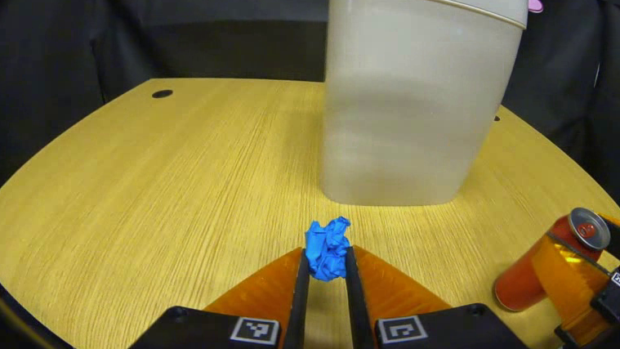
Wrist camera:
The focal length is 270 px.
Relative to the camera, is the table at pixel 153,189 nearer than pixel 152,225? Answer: no
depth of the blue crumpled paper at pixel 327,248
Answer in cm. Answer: approximately 14.5 cm
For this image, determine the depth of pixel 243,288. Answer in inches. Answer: approximately 4.0 in
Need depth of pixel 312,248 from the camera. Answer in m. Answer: approximately 0.144 m
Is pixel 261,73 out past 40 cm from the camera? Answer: yes
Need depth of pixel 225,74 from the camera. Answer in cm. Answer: approximately 73.1 cm
